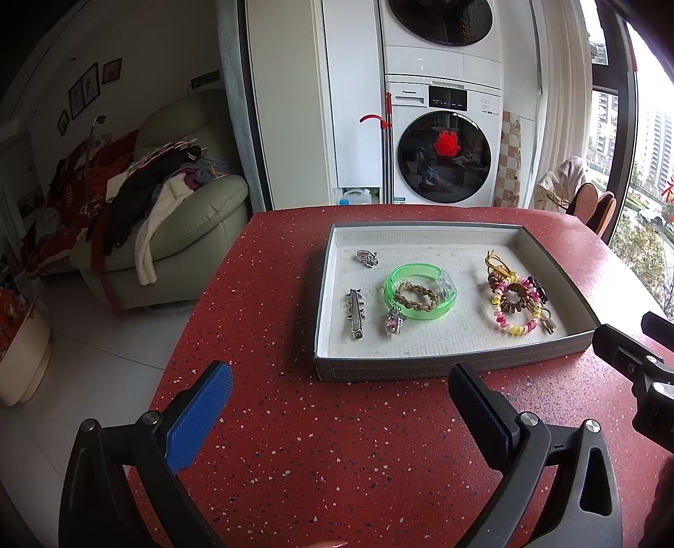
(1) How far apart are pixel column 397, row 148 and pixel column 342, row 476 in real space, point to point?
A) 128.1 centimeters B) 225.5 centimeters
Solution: A) 128.1 centimeters
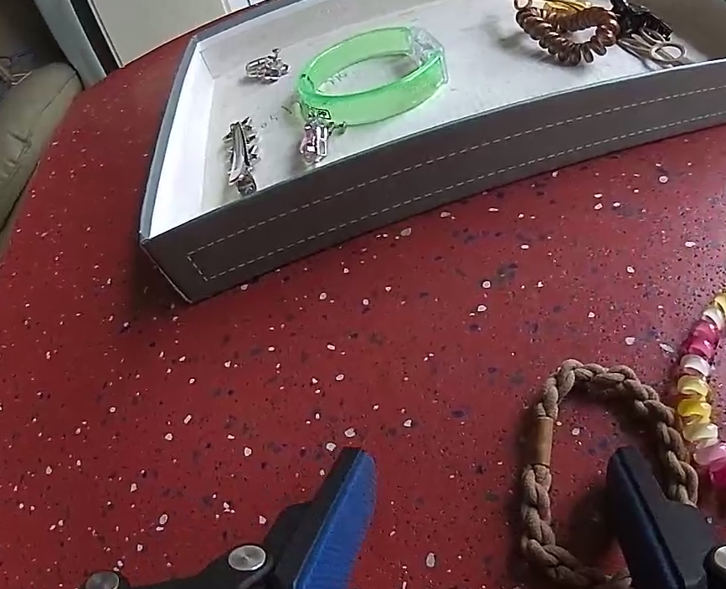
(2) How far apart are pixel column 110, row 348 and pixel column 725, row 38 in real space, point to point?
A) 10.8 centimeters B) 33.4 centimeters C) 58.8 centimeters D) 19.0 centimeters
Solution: B) 33.4 centimeters
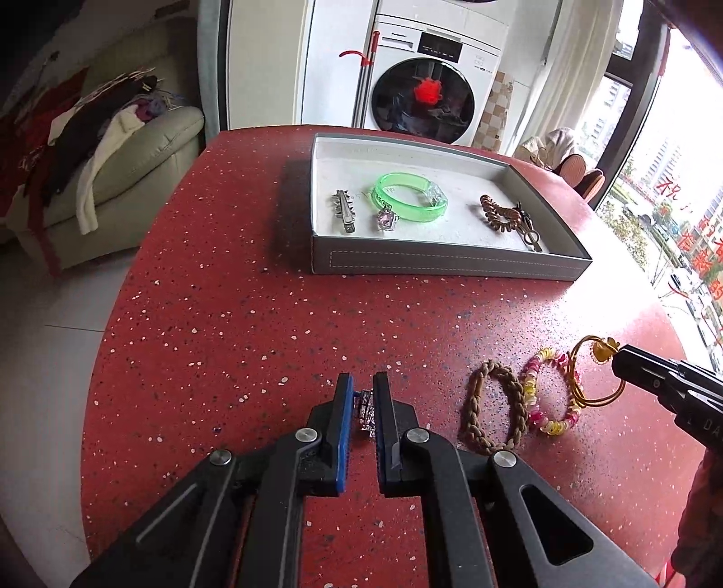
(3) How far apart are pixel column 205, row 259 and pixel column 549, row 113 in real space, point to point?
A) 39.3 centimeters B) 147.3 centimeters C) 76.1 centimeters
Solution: B) 147.3 centimeters
